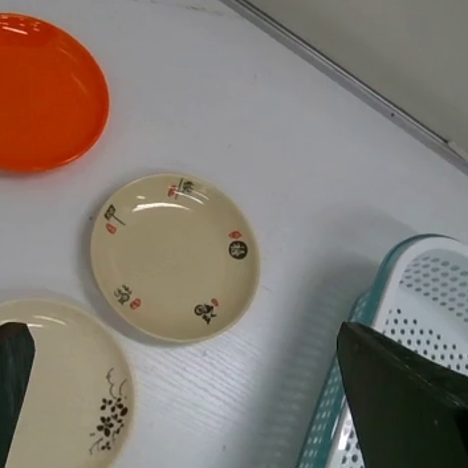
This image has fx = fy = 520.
Q: For the next grasp on the orange plate seen at column 15, row 90, shift left or shift right?
[A] right
[B] left
A: [B] left
Q: Does the TCP fall short of the orange plate seen at column 15, row 90 after 0.7 m along its heading?
[A] Yes
[B] No
A: [B] No
